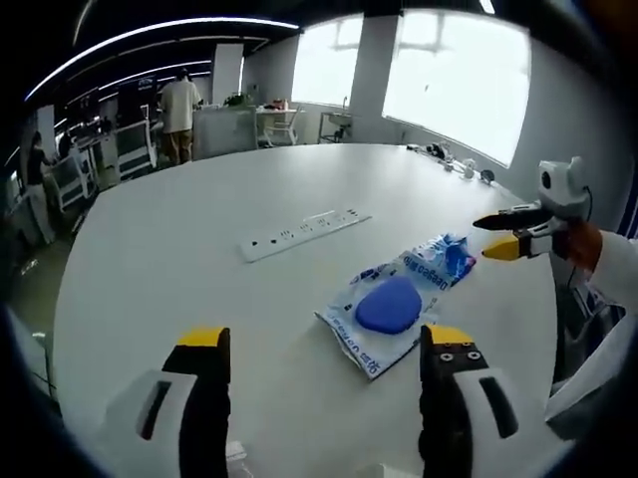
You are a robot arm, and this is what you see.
<question>The bag at column 361, row 349 is how far from the camera?</question>
<answer>Approx. 214 mm.</answer>
<question>quick check: the person at column 180, row 115 or the white power strip at column 304, row 233 closer to cam?</question>
<answer>The white power strip.</answer>
<question>Measure the straight-line distance from the bag at column 361, row 349 to the smaller blue-and-white packet at column 436, row 258.</question>
<answer>Approx. 220 mm.</answer>
<question>Identify whichever of the smaller blue-and-white packet at column 436, row 258 and the table at column 199, row 199 lies farther from the camera.</question>
<answer>The table.</answer>
